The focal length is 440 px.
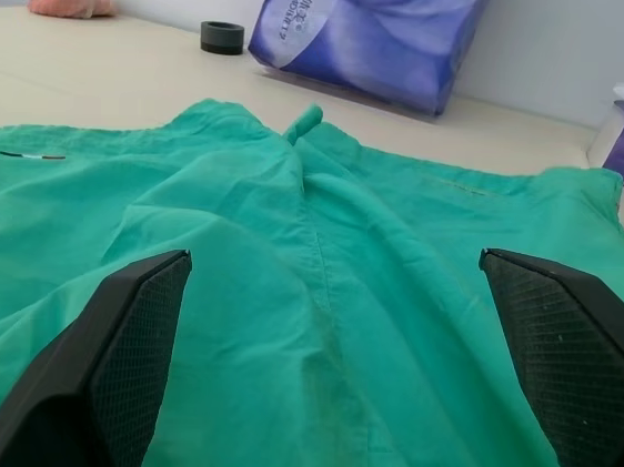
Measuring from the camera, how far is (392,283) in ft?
0.66

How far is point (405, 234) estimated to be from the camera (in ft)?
0.71

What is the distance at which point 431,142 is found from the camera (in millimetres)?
433

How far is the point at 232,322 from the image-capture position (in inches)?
5.87

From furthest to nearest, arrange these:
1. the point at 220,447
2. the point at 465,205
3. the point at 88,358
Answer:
the point at 465,205
the point at 220,447
the point at 88,358

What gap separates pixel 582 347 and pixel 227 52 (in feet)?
2.06

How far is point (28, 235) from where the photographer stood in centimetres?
18.4

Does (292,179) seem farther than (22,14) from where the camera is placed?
No

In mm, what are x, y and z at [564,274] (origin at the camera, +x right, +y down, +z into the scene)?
(45, 7, 80)

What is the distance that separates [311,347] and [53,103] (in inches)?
12.81

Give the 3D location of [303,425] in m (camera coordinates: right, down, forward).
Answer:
(-0.002, 0.052, 0.120)

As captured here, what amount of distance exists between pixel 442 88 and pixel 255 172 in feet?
0.97

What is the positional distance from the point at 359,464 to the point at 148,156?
8.53 inches

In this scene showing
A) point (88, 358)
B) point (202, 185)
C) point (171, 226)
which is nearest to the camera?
point (88, 358)

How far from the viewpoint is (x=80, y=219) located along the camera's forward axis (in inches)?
8.01

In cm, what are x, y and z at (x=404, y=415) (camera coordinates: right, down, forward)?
(2.9, 5.7, 13.9)

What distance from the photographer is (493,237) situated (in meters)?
0.27

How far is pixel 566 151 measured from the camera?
489mm

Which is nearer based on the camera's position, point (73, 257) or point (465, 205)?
point (73, 257)

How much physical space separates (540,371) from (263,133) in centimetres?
25.6

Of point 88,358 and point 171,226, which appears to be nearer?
point 88,358

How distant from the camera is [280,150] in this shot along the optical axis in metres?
0.28

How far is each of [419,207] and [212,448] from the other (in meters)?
0.22
